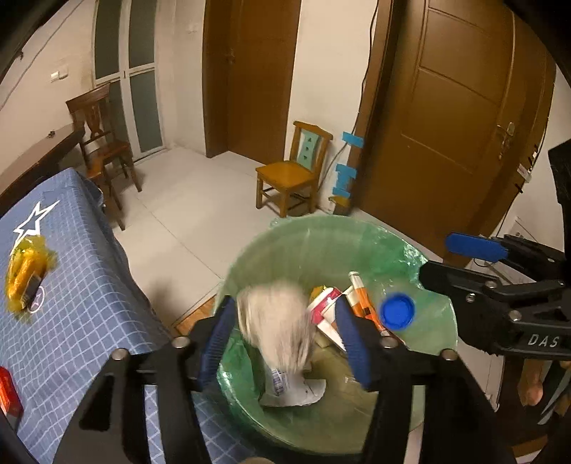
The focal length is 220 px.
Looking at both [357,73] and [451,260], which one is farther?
[451,260]

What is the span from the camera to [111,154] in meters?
1.113

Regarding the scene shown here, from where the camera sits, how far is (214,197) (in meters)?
1.420

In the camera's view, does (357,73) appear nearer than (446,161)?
Yes

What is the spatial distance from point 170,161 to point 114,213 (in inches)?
36.41

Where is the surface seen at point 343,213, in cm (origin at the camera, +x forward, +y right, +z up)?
(130.1, 35.8, 18.3)

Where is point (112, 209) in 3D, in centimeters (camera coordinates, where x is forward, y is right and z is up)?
(108.4, -112.9, 21.8)

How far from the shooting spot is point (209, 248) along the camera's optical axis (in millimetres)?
1113

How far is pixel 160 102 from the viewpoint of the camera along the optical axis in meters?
1.581

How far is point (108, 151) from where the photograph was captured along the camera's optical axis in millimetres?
1144

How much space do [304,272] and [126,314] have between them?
0.667ft

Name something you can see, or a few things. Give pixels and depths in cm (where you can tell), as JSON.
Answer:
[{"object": "blue checked cloth", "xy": [79, 303]}, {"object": "small wooden chair", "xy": [289, 171], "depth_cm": 118.2}, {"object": "green bag", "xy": [321, 223], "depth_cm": 24.0}, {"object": "blurred blue bottle cap", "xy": [398, 311]}, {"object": "crumpled whitish paper ball", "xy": [275, 321]}, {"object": "yellow wrapper", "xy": [25, 275]}]

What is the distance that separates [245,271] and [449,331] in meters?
0.215

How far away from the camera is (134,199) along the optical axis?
53.32 inches

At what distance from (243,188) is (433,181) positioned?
1.249 meters

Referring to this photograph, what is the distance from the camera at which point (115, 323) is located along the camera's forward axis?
0.419 ft

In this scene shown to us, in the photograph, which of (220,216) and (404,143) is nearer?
(404,143)

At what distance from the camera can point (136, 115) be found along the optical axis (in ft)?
4.900
